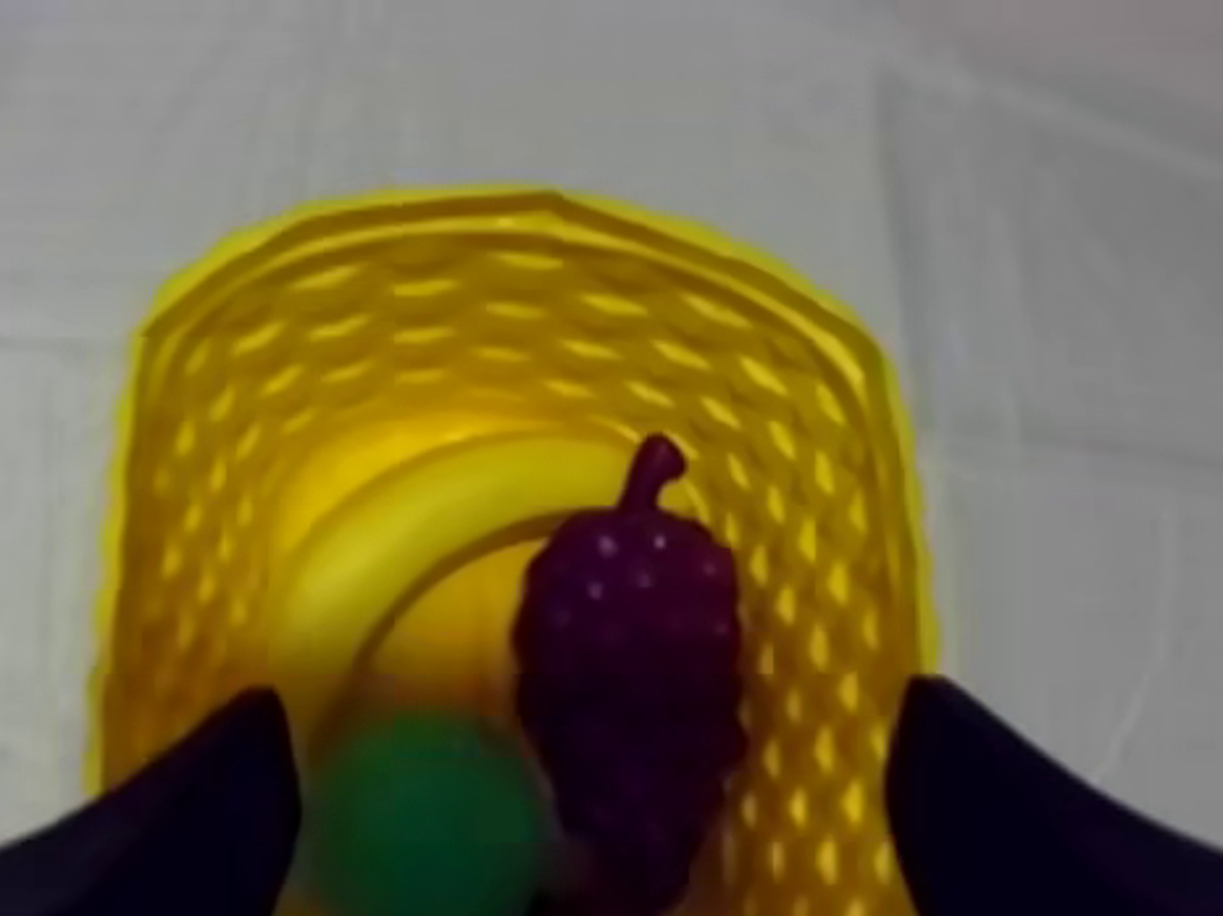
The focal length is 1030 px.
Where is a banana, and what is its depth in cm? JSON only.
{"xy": [490, 485], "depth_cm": 27.4}
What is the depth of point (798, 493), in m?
0.277
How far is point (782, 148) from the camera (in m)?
0.383
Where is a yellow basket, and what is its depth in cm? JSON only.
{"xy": [411, 322], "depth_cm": 26.5}
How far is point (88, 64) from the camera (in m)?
0.329
